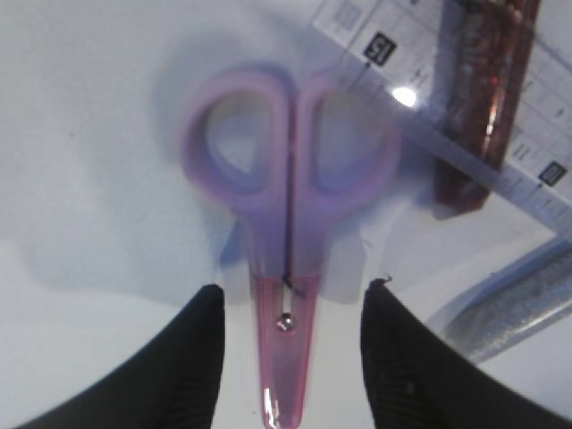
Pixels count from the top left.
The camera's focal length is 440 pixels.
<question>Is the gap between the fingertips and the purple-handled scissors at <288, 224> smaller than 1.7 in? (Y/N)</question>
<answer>Y</answer>
